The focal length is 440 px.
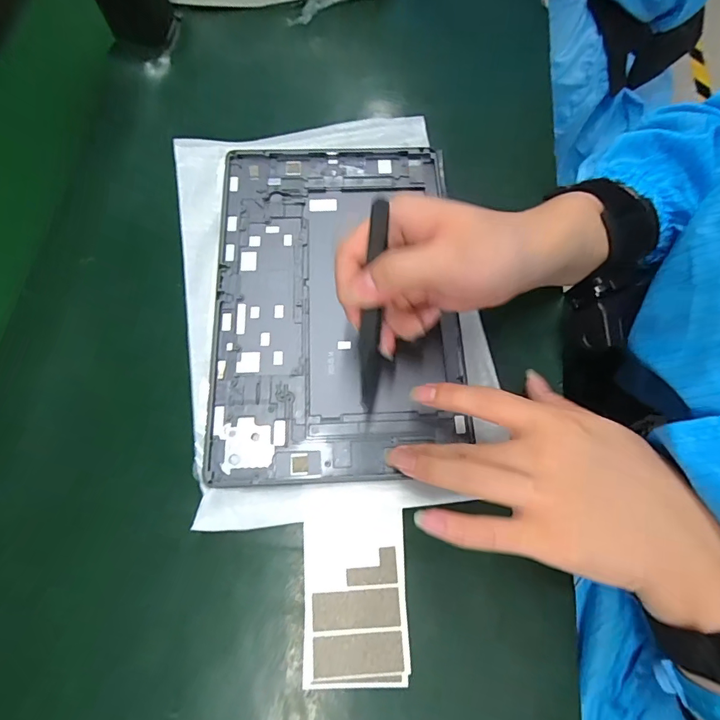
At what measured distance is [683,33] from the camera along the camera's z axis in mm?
617

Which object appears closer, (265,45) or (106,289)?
(106,289)

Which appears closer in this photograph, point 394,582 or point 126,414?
point 394,582

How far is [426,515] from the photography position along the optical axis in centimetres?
22.6

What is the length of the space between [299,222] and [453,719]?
32.5 centimetres

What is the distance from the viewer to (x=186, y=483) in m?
0.27

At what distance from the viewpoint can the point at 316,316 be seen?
306mm

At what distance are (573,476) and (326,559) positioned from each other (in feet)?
0.47

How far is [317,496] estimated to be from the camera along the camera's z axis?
261mm

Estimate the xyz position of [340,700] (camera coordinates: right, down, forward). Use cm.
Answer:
(-1.0, 18.2, 23.5)

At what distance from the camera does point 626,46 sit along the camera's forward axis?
2.023ft

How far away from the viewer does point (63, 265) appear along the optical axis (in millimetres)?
323

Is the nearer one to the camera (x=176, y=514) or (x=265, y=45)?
(x=176, y=514)

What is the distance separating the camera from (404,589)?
9.95 inches

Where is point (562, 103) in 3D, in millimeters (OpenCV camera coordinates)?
(293, -372, 634)

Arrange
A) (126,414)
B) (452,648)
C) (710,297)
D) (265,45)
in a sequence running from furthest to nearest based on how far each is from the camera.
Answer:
1. (265,45)
2. (126,414)
3. (452,648)
4. (710,297)

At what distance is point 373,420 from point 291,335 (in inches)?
3.21

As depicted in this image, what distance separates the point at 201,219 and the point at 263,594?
259 mm

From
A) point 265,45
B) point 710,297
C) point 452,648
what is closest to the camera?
point 710,297

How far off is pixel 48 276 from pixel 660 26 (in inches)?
30.99

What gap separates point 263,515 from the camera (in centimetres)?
25.3

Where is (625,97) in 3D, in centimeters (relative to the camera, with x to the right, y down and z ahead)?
(42.9, -42.3, 70.7)

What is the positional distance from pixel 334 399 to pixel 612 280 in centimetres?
19.3
